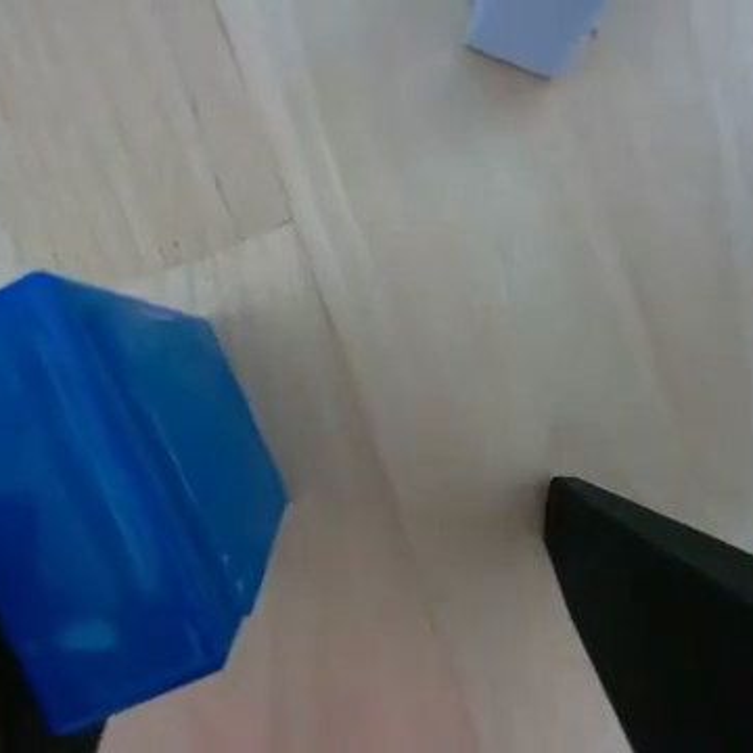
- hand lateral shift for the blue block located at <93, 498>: left 3 cm
